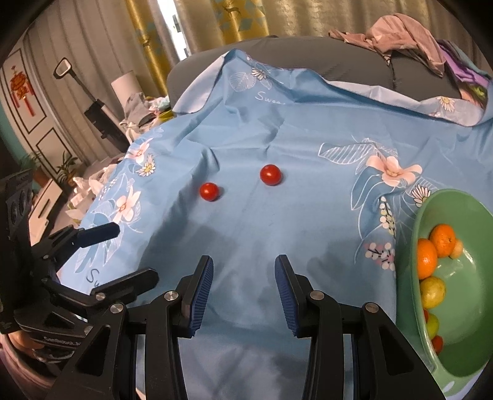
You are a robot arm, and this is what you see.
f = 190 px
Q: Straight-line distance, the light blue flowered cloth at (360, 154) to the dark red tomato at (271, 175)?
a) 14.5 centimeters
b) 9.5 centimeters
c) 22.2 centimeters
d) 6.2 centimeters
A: a) 14.5 centimeters
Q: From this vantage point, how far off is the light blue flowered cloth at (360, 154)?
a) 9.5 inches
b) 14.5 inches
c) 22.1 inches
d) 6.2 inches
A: a) 9.5 inches
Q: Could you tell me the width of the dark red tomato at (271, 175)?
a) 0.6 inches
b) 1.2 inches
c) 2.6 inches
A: b) 1.2 inches
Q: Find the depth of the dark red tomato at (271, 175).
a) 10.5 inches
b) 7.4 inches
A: a) 10.5 inches
